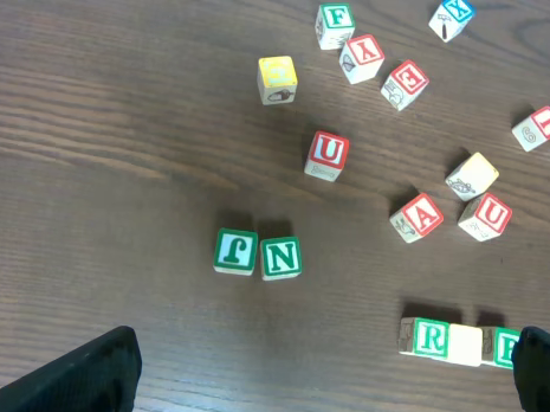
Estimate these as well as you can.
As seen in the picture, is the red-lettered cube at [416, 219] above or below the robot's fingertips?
The red-lettered cube at [416, 219] appears above the robot's fingertips in the picture.

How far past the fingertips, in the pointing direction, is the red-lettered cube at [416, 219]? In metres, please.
0.224 metres in the pointing direction.

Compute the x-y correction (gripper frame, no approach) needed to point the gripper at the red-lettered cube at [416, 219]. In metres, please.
It's 0.081 metres right and 0.078 metres down.

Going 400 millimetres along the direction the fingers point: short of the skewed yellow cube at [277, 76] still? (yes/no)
No

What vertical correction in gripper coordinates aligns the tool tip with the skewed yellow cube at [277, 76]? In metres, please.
It's 0.032 metres up.

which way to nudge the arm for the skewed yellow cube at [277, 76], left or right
Looks like left.

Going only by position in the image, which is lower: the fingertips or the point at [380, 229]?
In the image, the fingertips appear lower than the point at [380, 229].

